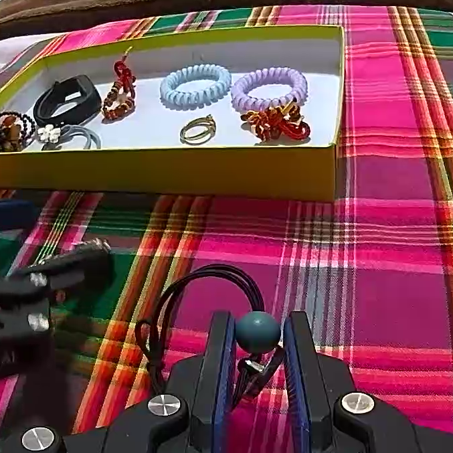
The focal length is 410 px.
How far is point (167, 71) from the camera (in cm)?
31.6
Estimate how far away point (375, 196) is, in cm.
19.5
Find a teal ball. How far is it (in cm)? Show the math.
Position in the image: (256, 329)
Edge pixels: (257, 311), (257, 352)
Apparent size = 352 − 311 = 41 px
Real size ≈ 1.2 cm
Depth = focal length × real size ÷ apparent size = 410 × 1.2 ÷ 41 = 12.0 cm
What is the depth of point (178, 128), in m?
0.255
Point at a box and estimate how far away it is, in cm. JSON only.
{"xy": [141, 157], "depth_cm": 19.4}
